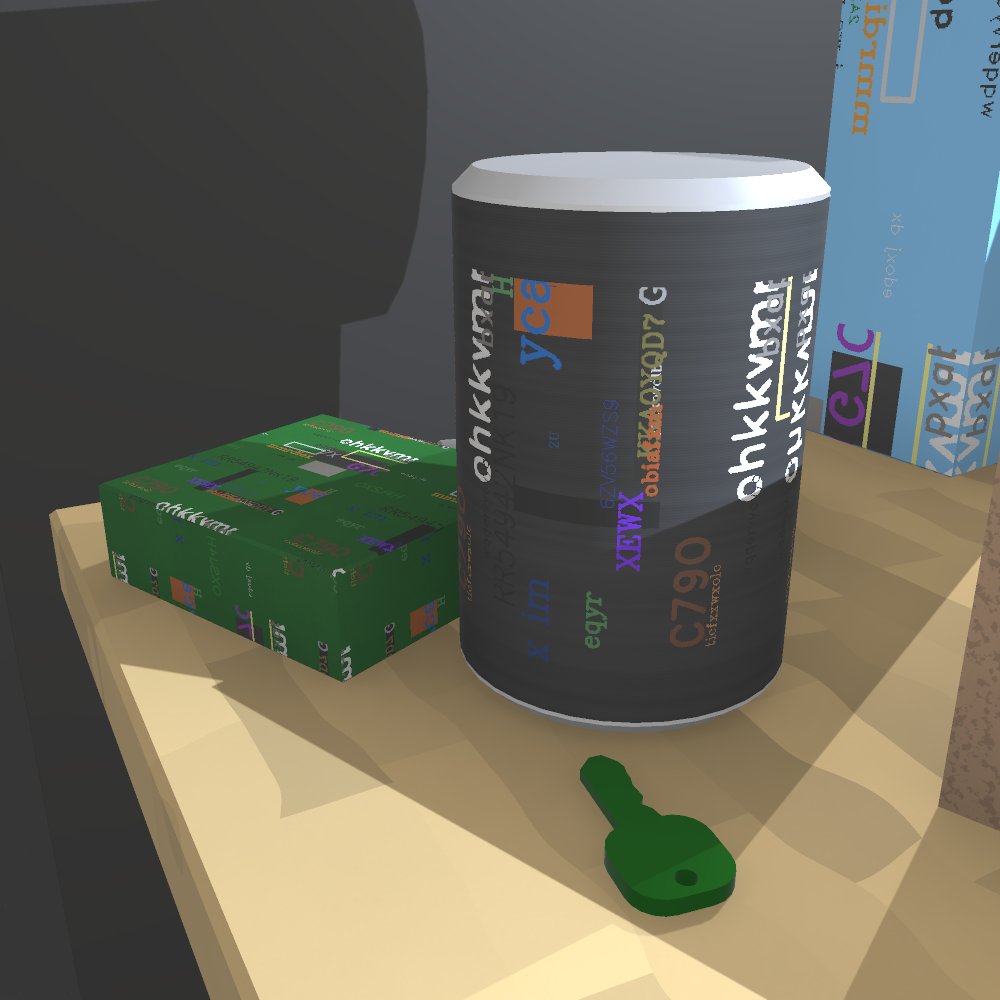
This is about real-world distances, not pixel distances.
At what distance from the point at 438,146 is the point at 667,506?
49.1 centimetres

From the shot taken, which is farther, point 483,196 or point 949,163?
point 949,163

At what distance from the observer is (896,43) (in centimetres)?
34.9

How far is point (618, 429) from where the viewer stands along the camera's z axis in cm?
19.9

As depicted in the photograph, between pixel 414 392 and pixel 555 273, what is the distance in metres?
0.501

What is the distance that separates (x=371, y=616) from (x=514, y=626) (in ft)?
0.129

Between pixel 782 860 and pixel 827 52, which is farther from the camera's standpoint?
pixel 827 52

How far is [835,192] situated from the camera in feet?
1.249

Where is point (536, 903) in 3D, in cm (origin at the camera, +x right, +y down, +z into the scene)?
(0.6, 6.6, 18.0)

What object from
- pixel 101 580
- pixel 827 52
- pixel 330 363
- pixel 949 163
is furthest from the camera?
pixel 827 52

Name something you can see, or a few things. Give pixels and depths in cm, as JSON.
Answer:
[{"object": "can", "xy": [631, 426], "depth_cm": 19.8}]

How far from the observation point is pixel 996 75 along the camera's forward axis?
32.4 cm

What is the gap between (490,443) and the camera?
0.703 ft

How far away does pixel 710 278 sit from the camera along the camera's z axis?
0.189 meters

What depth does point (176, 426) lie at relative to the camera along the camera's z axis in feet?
2.046

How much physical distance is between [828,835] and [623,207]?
0.116 m

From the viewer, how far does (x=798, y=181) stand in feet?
0.644

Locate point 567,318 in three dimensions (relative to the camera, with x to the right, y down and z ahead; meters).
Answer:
(0.012, -0.032, 0.194)
